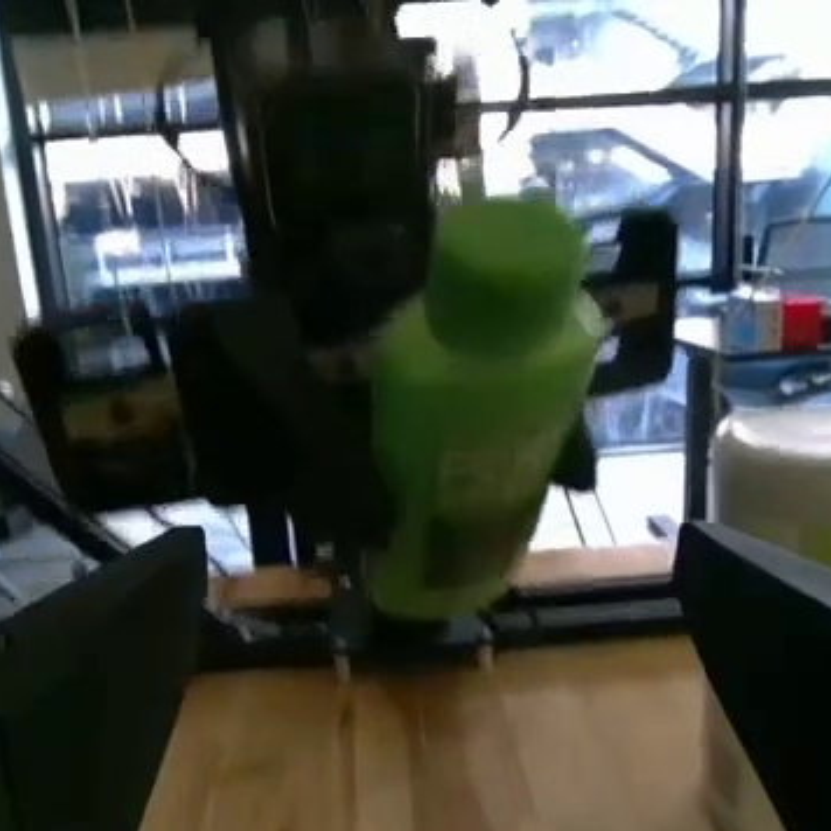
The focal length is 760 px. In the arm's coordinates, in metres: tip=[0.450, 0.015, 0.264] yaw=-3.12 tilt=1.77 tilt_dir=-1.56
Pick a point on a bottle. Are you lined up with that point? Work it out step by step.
Bottle: pixel (484, 421)
Spot straight below the gripper: (456, 546)
Offset right in the image ≈ 0.006 m
Offset up in the image ≈ 0.010 m
Image right, in the arm's axes = (cos(yaw), sin(yaw)) = (cos(-3.12), sin(-3.12)) = (-1.000, -0.022)
Image up, in the arm's axes = (-sin(yaw), cos(yaw)) = (0.022, -1.000)
Move = offset right · image right + offset up · image up = 0.006 · (-1.000, -0.022) + 0.010 · (0.022, -1.000) = (-0.006, -0.010) m
Target = tip + move = (0.450, 0.015) + (-0.006, -0.010) = (0.444, 0.005) m
Distance to move = √((-0.006)² + (-0.010)²) = 0.012 m
Lined up (within 0.02 m)? 0.012 < 0.02, so yes
